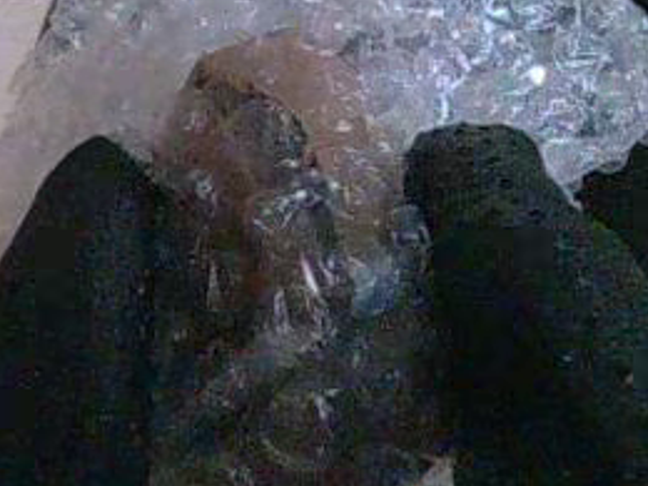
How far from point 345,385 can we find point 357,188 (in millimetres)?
16

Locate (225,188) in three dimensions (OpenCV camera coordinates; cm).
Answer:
(-0.9, -0.5, 8.8)

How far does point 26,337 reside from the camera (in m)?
0.068

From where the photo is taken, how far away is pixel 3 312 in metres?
0.070

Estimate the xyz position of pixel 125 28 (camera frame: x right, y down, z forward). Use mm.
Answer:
(-23, -25, 115)

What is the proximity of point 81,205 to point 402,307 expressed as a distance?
27 mm

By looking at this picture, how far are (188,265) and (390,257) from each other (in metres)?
0.017

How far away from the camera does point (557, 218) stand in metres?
0.078

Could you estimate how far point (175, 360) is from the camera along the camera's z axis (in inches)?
3.38

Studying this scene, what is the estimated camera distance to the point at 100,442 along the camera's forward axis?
2.57 inches

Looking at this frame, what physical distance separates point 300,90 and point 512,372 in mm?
36

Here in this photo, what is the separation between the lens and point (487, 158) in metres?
0.084

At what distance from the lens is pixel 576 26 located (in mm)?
127

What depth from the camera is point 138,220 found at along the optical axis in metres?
0.079

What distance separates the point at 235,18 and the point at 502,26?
32mm

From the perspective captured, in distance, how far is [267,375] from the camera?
0.083 metres

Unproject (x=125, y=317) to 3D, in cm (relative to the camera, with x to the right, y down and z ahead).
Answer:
(-1.4, 0.5, 7.1)
